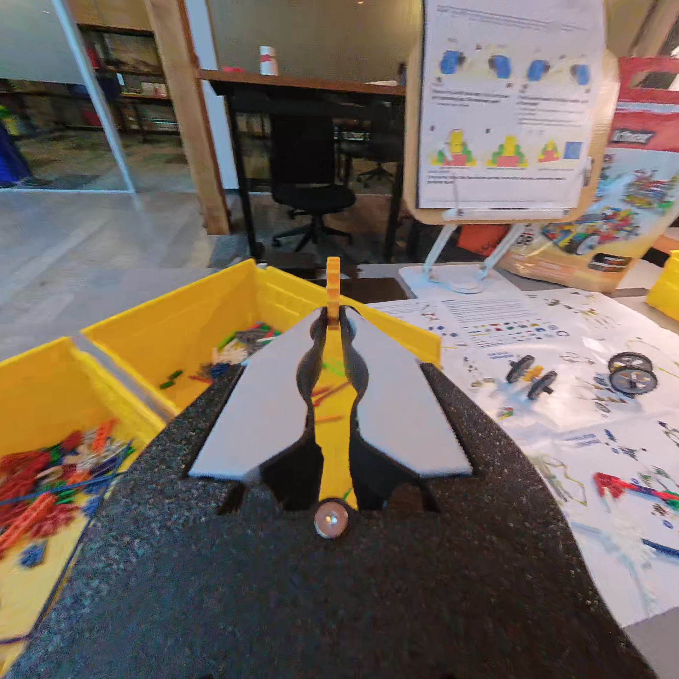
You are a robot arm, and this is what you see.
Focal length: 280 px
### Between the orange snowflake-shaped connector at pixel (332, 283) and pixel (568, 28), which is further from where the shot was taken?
pixel (568, 28)

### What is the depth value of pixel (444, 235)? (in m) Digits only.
0.502

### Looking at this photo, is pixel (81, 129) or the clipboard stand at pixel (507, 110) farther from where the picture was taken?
pixel (81, 129)

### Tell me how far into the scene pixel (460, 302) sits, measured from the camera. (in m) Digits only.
0.532

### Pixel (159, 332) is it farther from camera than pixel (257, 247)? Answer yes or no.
no

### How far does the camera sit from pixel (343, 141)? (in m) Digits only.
2.137

